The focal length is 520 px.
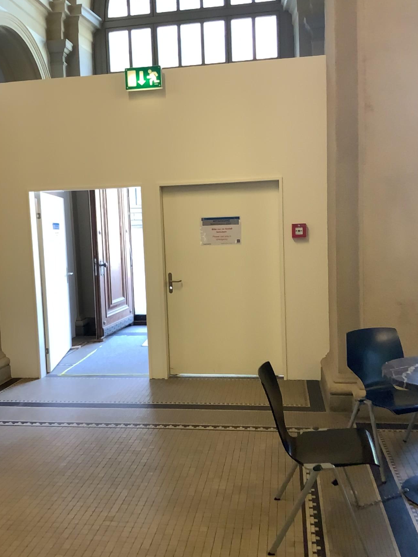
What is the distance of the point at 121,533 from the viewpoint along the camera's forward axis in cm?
267

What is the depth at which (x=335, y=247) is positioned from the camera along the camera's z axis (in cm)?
429

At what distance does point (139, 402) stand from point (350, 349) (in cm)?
190

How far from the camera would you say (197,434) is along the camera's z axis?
3.92 m

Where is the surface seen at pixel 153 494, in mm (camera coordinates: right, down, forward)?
(-324, 1264, 3044)

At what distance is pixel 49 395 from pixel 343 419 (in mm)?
2653

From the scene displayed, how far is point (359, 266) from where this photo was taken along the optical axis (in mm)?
4184

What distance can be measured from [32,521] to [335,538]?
1587mm

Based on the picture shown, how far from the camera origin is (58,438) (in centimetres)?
388

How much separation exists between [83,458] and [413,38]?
3832 millimetres

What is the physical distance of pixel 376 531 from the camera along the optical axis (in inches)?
103

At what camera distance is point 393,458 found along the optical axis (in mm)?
3363

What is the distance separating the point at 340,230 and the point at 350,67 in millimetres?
1270

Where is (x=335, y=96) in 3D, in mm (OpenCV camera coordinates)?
(1028, -1476, 4189)

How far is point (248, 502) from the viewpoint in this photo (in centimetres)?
294

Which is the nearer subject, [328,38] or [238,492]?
[238,492]

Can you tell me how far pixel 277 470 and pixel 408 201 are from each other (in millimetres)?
2191

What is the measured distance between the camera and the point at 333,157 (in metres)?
4.30

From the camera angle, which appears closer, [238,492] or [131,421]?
[238,492]

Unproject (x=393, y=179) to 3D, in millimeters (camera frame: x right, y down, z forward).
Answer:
(1409, -756, 3948)
